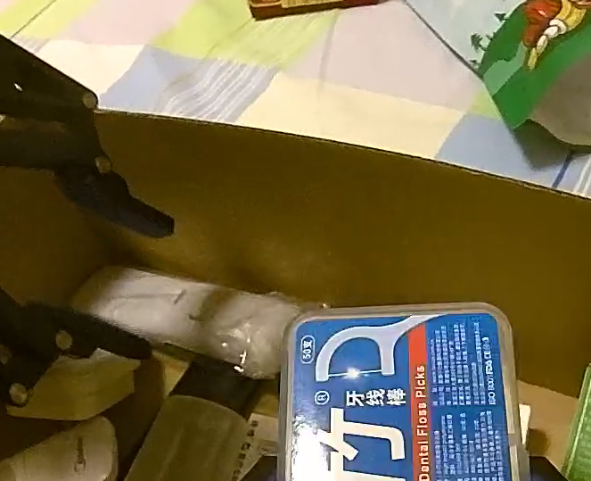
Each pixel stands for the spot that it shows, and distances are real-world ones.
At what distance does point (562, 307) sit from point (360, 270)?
8.5 cm

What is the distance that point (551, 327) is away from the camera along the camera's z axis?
9.41 inches

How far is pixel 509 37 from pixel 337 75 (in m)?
0.126

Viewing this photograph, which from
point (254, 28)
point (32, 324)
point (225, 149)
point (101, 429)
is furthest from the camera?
point (254, 28)

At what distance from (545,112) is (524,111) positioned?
1.2cm

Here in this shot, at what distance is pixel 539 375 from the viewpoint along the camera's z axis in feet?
0.877

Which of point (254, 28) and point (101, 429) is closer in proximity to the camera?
point (101, 429)

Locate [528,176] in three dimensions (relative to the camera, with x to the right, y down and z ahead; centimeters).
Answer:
(12.9, -3.8, 35.7)

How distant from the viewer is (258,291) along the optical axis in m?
0.331

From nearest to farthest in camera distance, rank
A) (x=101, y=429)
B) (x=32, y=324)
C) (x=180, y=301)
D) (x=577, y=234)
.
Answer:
(x=577, y=234)
(x=32, y=324)
(x=101, y=429)
(x=180, y=301)

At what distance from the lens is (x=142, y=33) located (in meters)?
0.559

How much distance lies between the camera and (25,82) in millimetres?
230

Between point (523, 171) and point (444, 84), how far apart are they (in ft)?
0.306

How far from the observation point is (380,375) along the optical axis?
0.127 m

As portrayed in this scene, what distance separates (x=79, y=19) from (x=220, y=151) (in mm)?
443

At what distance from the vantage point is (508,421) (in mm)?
116

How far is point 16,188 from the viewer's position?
1.039 ft

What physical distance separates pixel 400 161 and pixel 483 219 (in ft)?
0.110

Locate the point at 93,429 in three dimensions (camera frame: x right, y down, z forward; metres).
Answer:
(-0.096, 0.084, 0.291)

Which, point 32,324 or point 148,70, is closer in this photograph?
point 32,324

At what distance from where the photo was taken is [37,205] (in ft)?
1.093

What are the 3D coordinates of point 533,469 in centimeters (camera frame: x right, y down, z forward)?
(4.3, 4.1, 11.1)
